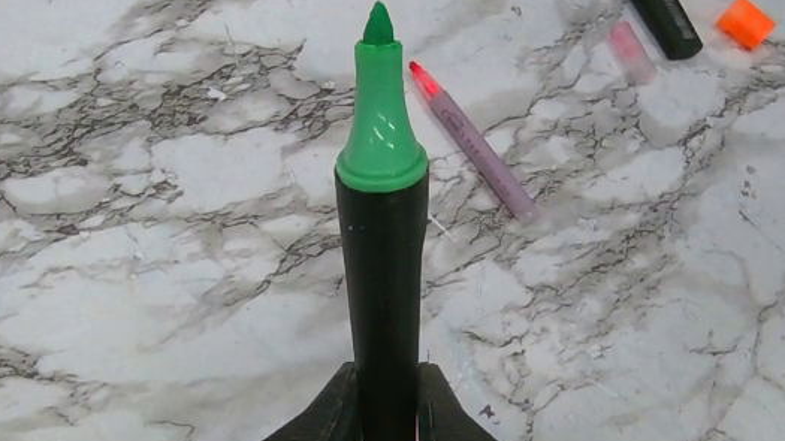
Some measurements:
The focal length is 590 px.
To slide the orange cap at (745,20) away from the centre of the photo, which side of it should you push on, left or right?
Answer:
Left
After rotating the image 180 degrees, would the pink pen at (492,168) be shown higher than the orange cap at (745,20)?
Answer:
Yes
If the wrist camera rolled 180 degrees about its lens axis, on which side of the pink pen at (492,168) would the orange cap at (745,20) appear, left or right?
Answer:
Left
If pixels are streamed from the bottom row upward, does the black green-tipped pen at (382,162) arrive after the orange cap at (745,20)?
Answer:
No
If a flash went off at the camera, which object would its light reach first, the pink pen at (492,168) or the black green-tipped pen at (382,162)?
Answer:
The black green-tipped pen
